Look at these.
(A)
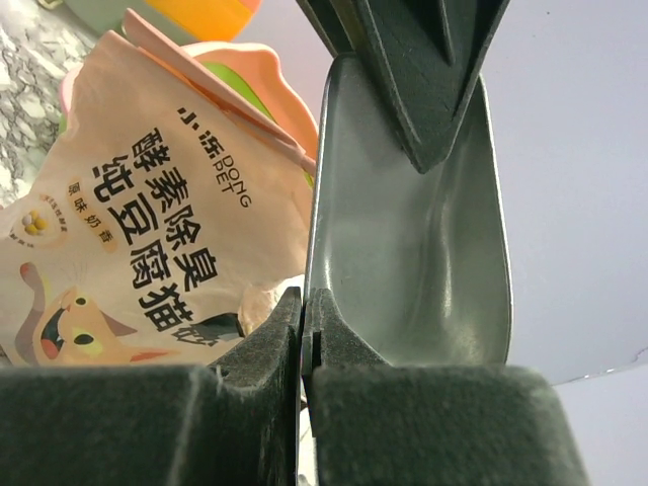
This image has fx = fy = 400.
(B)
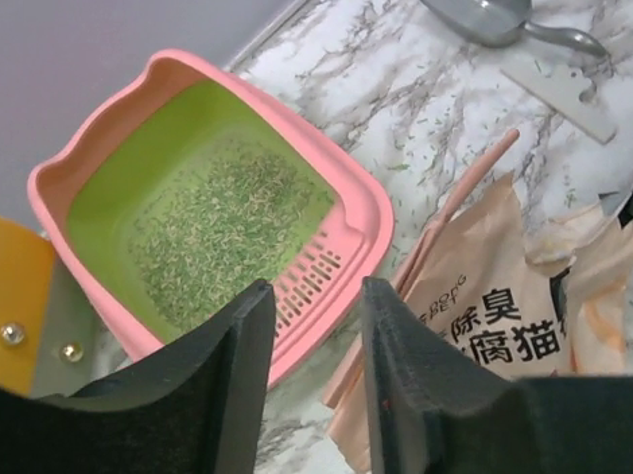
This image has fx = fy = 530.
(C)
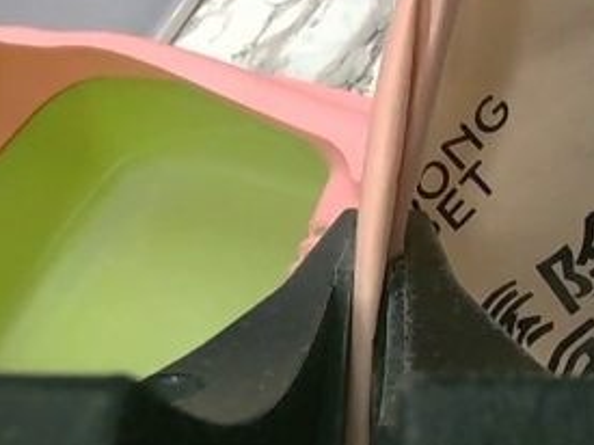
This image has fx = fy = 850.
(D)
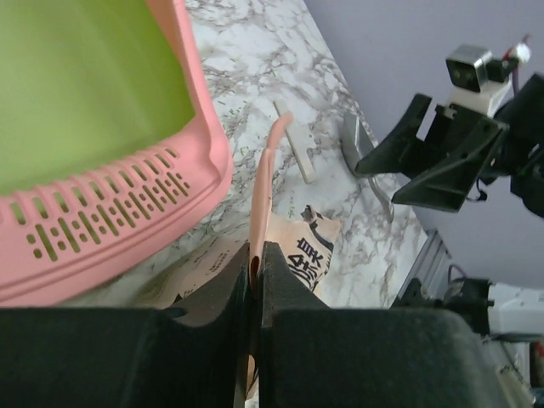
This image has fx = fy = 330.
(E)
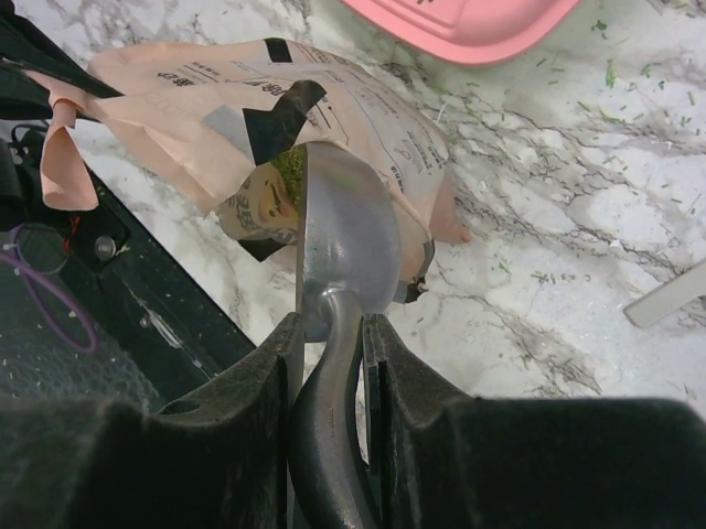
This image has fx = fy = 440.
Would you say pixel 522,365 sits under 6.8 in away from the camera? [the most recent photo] no
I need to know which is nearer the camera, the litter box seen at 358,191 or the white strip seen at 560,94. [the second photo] The litter box is closer to the camera.
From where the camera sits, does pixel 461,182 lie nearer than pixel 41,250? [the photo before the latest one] no
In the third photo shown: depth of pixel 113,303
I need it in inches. About 22.2 in from the camera.
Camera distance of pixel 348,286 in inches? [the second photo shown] Depth: 18.3 in.
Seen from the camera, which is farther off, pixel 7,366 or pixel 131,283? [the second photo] Pixel 131,283 is further.
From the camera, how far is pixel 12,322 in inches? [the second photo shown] Around 20.0 in.
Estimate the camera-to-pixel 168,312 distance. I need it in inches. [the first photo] It's 9.5 in away.
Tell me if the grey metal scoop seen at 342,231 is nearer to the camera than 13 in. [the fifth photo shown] yes
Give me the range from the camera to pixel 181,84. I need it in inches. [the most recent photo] 8.8 in, roughly.
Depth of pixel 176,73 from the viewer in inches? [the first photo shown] It's roughly 8.5 in from the lens.
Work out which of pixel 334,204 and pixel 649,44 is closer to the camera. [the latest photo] Pixel 334,204 sits closer.
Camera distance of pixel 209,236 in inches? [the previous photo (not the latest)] Pixel 209,236 sits about 15.2 in away.
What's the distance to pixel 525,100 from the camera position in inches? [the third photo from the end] Around 5.9 in.
